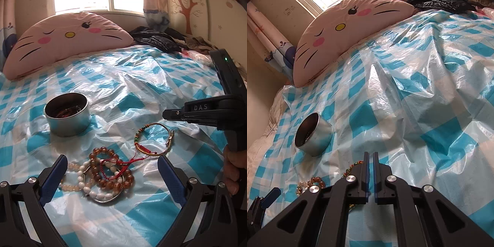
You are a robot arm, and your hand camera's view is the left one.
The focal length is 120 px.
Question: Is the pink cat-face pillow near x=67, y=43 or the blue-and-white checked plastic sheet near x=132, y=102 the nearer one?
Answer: The blue-and-white checked plastic sheet is closer.

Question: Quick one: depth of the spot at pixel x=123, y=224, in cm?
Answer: About 9.1 cm from the camera.

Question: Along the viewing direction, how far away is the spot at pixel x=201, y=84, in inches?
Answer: I'd say 14.5 in.

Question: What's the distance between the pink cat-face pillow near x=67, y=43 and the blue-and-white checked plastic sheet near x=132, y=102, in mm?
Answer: Best guess: 746 mm.

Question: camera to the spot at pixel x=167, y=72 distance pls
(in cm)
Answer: Roughly 43.0 cm.

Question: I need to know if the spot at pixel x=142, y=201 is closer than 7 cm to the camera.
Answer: no

